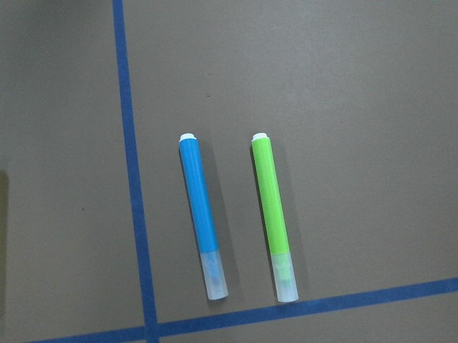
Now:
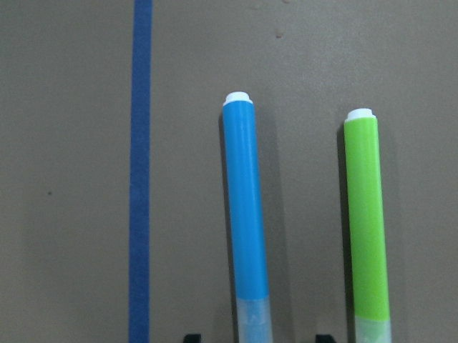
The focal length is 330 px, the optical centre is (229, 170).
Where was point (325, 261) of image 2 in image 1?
[251, 225]
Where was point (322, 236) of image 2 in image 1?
[247, 211]
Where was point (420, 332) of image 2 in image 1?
[311, 259]
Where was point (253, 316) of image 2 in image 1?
[210, 260]
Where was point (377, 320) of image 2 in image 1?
[280, 252]
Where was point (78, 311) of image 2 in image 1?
[108, 276]
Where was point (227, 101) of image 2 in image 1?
[181, 139]
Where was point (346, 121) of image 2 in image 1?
[252, 141]
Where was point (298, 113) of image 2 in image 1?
[225, 140]
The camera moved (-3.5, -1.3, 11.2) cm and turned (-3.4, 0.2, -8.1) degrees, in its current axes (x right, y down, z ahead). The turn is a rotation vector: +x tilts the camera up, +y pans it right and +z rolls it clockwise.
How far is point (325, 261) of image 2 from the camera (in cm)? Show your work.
Match in image 1: (251, 225)
Lens distortion: small
Corrected for the turn = (251, 225) rotated by (3.4, -0.2, 8.1) degrees = (243, 208)
Disparity in x = 243 - 325 = -82 px
Pixels from centre = 243 - 229 = 14 px
Depth = (focal length × move right - pixels from centre × move ahead) / disparity = (330 × (-3.5) - 14 × 11.2) / (-82) = (-1155 - 156.8) / (-82) = -1311.8 / (-82) = 16.0 cm
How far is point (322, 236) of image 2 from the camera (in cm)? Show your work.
Match in image 1: (247, 211)
Lens distortion: small
Corrected for the turn = (247, 211) rotated by (3.4, -0.2, 8.1) degrees = (241, 193)
Disparity in x = 241 - 322 = -81 px
Pixels from centre = 241 - 229 = 12 px
Depth = (focal length × move right - pixels from centre × move ahead) / disparity = (330 × (-3.5) - 12 × 11.2) / (-81) = (-1155 - 134.4) / (-81) = -1289.4 / (-81) = 15.9 cm
